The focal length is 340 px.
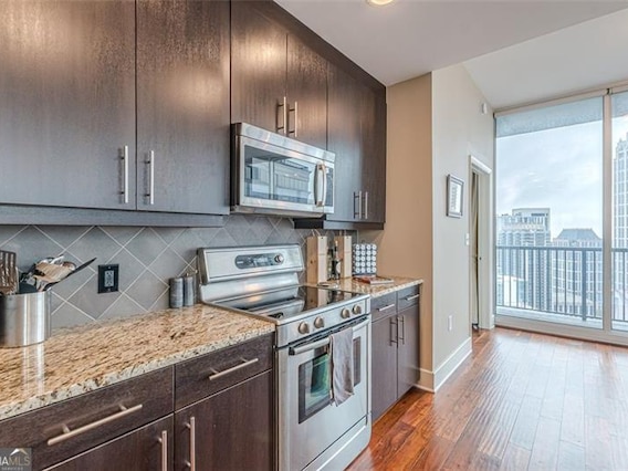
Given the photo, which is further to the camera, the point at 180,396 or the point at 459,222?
the point at 459,222

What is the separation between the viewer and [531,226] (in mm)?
4489

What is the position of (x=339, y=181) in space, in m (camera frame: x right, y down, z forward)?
(0.19, -0.39, 2.45)

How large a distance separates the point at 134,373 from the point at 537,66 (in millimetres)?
4337

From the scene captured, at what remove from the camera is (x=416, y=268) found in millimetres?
2838

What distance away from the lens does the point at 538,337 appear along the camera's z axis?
4.16 meters

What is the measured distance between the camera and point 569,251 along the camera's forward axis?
4252 millimetres

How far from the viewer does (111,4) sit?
4.11 ft

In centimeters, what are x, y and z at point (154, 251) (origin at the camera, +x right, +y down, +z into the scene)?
(-80, 8, 171)

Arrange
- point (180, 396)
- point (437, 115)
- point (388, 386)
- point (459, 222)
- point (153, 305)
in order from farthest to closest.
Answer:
point (459, 222), point (437, 115), point (388, 386), point (153, 305), point (180, 396)

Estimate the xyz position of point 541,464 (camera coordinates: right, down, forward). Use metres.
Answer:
(1.27, 1.28, 1.90)

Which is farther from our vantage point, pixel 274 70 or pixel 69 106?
pixel 274 70

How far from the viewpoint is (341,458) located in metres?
1.84

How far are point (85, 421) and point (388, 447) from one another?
1.75 m

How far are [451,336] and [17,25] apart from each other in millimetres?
3424

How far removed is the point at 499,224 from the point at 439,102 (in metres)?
2.56

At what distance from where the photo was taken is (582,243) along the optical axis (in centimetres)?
417

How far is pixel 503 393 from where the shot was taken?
2727mm

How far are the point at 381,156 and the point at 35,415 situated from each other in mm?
2716

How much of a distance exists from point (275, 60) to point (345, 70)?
30.0 inches

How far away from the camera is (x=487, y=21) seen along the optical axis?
1985 millimetres

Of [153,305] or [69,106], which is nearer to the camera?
[69,106]

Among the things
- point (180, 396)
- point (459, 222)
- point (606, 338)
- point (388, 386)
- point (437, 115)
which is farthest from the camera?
point (606, 338)
